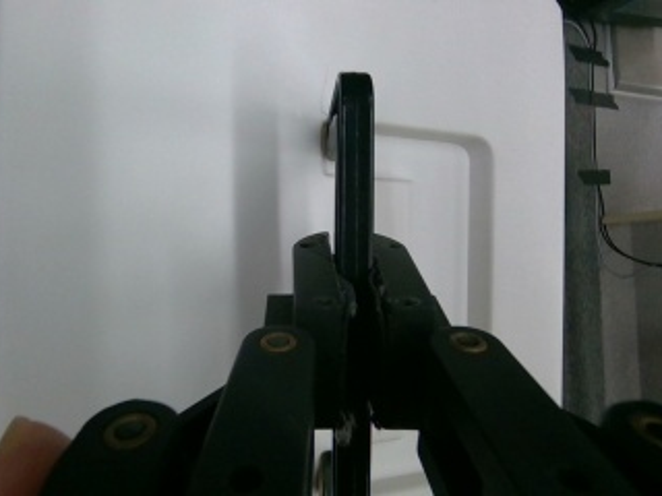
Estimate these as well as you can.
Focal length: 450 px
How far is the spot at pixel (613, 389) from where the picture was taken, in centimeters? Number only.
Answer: 140.7
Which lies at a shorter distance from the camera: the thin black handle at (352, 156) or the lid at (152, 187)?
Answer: thin black handle
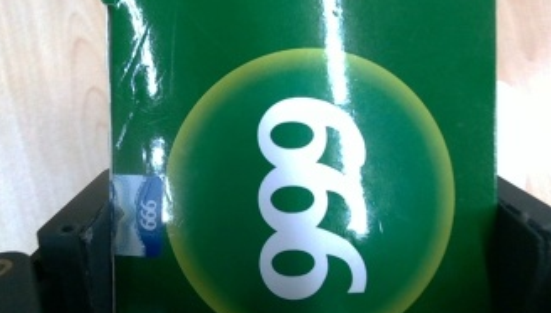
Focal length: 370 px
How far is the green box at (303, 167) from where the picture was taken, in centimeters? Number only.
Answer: 6.9
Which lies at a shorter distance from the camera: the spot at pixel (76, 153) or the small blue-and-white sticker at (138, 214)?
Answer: small blue-and-white sticker at (138, 214)
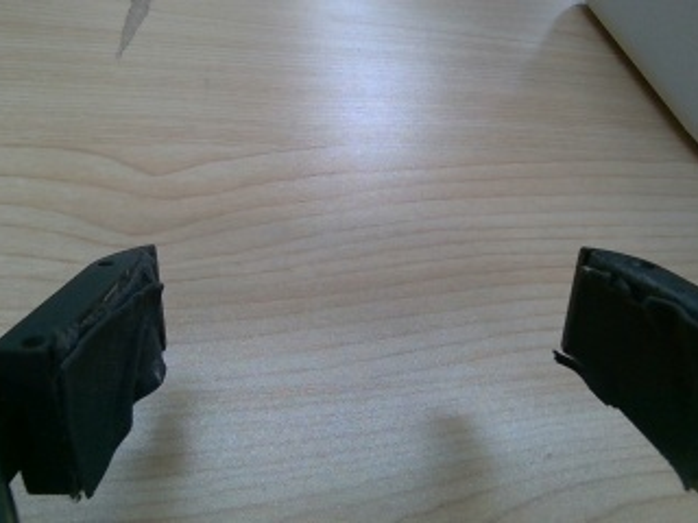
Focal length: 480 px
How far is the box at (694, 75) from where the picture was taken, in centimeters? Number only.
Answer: 19.9
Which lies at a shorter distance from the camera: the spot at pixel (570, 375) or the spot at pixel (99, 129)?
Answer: spot at pixel (570, 375)
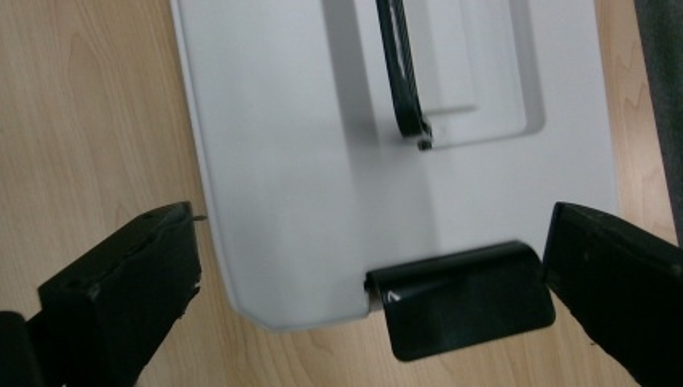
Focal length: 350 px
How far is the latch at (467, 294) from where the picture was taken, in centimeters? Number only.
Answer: 12.8
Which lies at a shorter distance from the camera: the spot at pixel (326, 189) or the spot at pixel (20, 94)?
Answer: spot at pixel (326, 189)
